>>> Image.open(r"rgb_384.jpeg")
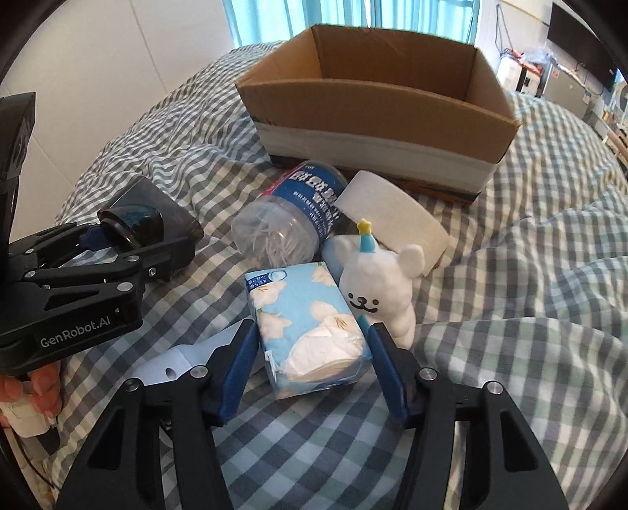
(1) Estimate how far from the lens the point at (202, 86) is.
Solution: 34.2 cm.
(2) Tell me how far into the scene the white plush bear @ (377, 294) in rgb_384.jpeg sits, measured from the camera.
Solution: 12.1 cm.
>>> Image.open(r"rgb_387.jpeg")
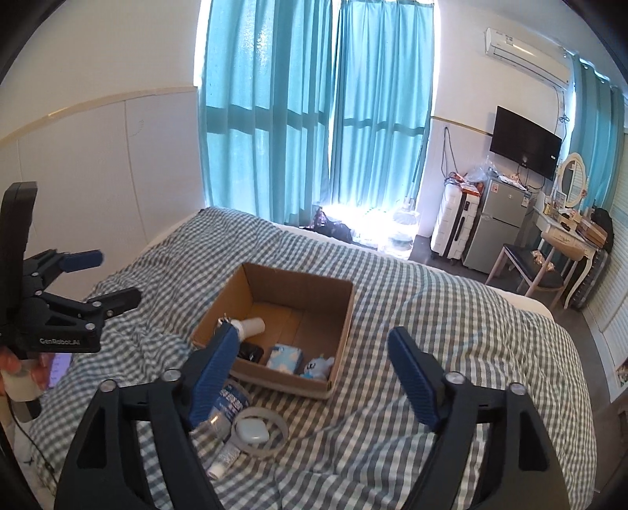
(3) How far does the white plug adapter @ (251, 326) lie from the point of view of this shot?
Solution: 41.6 cm.
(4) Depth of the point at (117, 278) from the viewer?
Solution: 54.2 cm.
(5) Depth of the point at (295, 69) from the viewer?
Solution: 124.5 cm.
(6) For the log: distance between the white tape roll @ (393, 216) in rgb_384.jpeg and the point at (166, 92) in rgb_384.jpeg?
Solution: 79.5 cm.
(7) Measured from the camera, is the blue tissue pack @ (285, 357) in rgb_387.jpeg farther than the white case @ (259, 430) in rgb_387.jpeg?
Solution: Yes.
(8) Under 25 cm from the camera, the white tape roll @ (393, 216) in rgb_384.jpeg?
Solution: Yes.
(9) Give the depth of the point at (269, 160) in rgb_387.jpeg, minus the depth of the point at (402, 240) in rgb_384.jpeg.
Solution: 127.4 cm.
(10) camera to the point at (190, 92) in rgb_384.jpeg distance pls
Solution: 38.2 cm.
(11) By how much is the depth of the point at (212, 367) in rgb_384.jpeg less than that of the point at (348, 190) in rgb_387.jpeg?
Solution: 234.2 cm.
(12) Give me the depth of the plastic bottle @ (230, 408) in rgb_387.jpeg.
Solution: 29.5 cm.
